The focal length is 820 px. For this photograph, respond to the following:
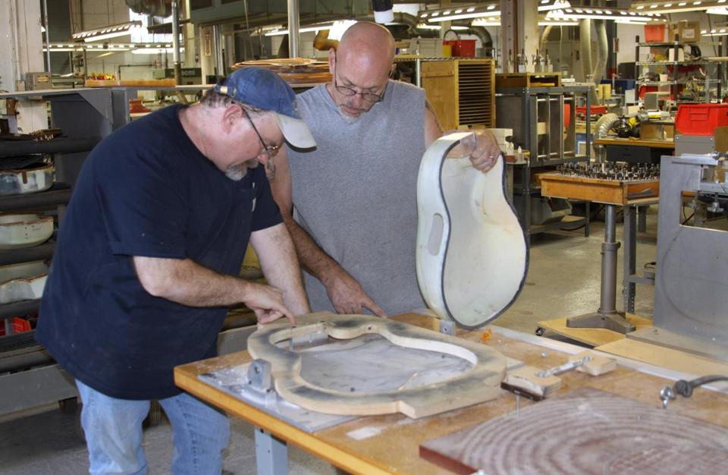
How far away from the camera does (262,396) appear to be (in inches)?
51.5

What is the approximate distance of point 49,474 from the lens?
9.31ft

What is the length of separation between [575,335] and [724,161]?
47.0 inches

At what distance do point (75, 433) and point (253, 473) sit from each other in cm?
83

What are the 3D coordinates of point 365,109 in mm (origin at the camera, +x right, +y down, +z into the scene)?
(5, -320, 2051)

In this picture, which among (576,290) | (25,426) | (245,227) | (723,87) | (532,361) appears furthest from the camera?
(723,87)

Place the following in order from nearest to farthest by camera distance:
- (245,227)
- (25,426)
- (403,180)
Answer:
(245,227) → (403,180) → (25,426)

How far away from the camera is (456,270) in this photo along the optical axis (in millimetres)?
1603

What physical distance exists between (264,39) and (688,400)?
13382 millimetres

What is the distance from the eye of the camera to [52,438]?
3133 mm

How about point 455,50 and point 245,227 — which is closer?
point 245,227

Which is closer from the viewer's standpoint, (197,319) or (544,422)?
(544,422)

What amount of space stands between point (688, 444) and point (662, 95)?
9.53 m

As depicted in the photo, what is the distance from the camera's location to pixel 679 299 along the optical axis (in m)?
3.11

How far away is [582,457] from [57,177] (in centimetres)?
279

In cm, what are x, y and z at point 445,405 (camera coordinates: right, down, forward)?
(12, 25, 122)

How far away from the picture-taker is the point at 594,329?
387cm

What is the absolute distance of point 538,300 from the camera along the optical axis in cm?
488

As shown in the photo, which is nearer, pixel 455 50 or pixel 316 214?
pixel 316 214

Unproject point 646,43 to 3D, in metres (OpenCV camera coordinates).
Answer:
(3.48, -2.39, 10.09)

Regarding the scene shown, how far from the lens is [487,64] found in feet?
19.6

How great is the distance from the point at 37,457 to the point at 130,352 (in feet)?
5.30

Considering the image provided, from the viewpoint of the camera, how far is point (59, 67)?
1488 centimetres
